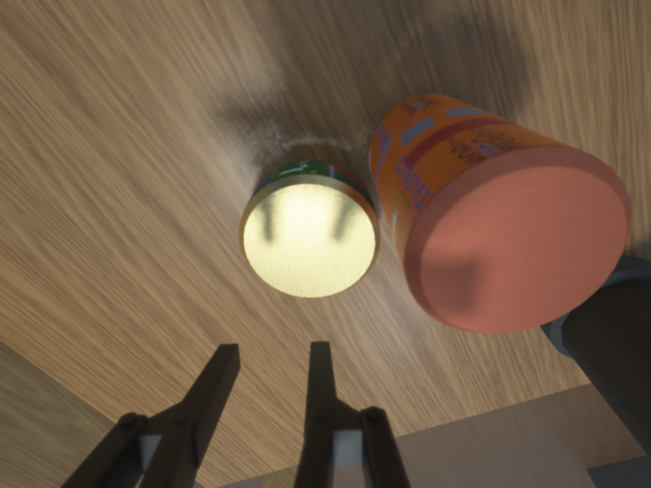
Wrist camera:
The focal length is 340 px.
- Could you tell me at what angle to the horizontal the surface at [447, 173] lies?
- approx. 90 degrees
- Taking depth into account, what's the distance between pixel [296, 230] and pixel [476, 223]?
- approx. 0.116 metres
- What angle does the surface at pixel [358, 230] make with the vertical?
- approx. 90 degrees
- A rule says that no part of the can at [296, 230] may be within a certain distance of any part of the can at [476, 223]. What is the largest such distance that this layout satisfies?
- approx. 0.007 metres
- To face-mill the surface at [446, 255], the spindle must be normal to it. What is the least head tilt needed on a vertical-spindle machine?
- approx. 0 degrees
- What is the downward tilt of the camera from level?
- approx. 60 degrees
